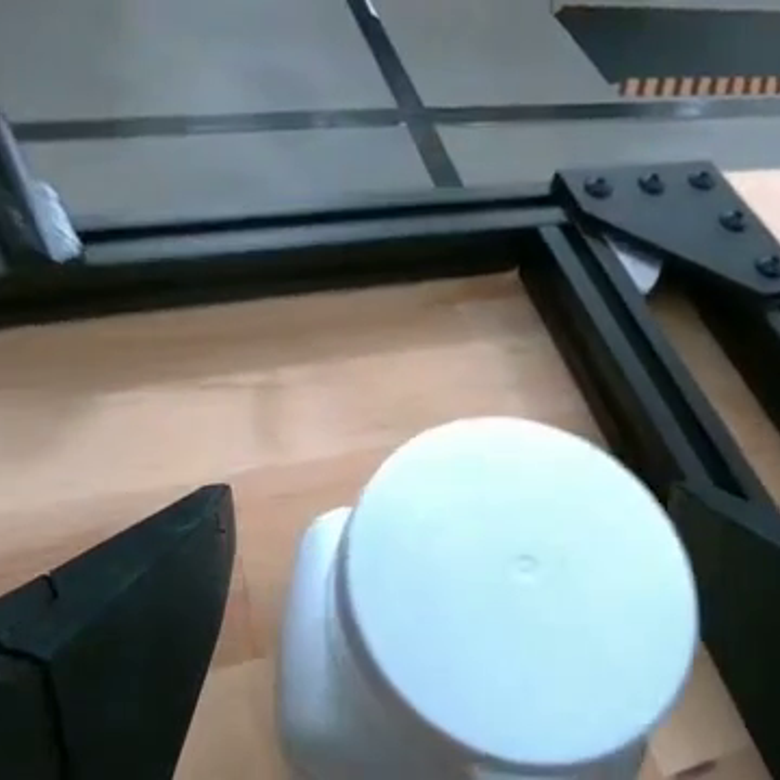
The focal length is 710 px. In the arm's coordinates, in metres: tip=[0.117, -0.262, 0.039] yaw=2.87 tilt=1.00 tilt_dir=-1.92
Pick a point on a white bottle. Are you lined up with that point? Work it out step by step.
White bottle: pixel (490, 596)
Going straight down, the gripper lands at: (464, 510)
Error right in the image: about -0.004 m
Error up in the image: about -0.025 m
Image right, in the arm's axes = (cos(yaw), sin(yaw)) = (cos(2.87), sin(2.87)) = (-0.963, 0.268)
Image up, in the arm's axes = (-sin(yaw), cos(yaw)) = (-0.268, -0.963)
Move = error right * image right + error up * image up = -0.004 * (-0.963, 0.268) + (-0.025) * (-0.268, -0.963) = (0.011, 0.023) m
New position = tip + move = (0.117, -0.262) + (0.011, 0.023) = (0.128, -0.239) m
Distance to move = sqrt(0.011^2 + 0.023^2) = 0.025 m
Lined up (within 0.02 m)? 0.025 >= 0.02, so no
